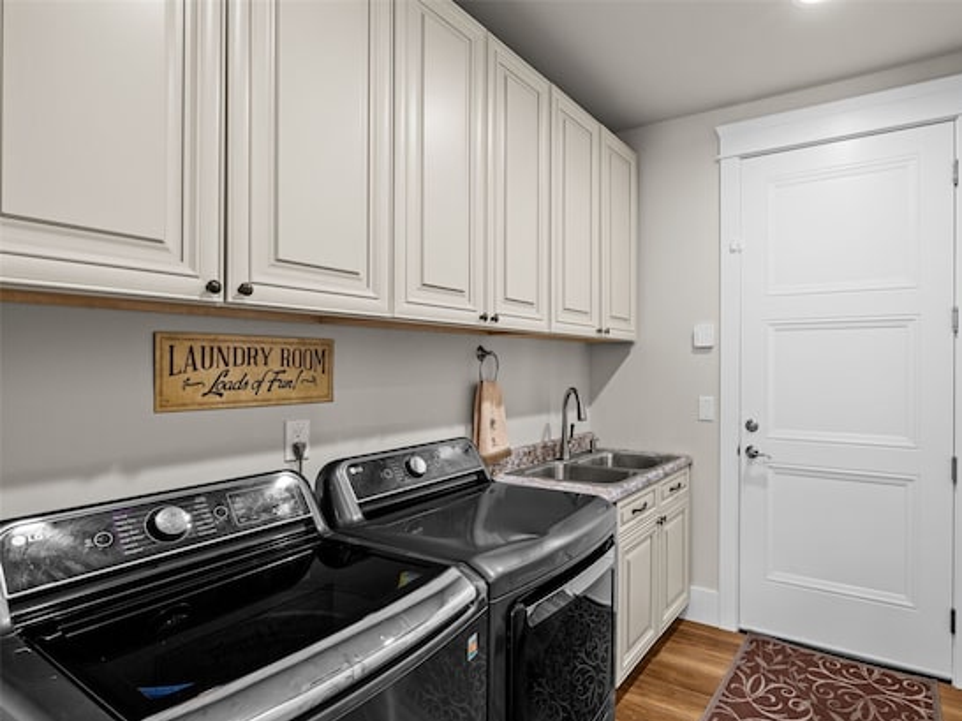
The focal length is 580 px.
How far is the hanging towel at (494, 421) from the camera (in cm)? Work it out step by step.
Edge pixels: (483, 379), (494, 462)
Physical size ≈ 33.4 cm
Size in pixels = √((494 − 483)² + (462 − 379)²) = 84 px
Distance from the camera = focal length × physical size ÷ size in pixels = 580 × 33.4 ÷ 84 = 230.6 cm
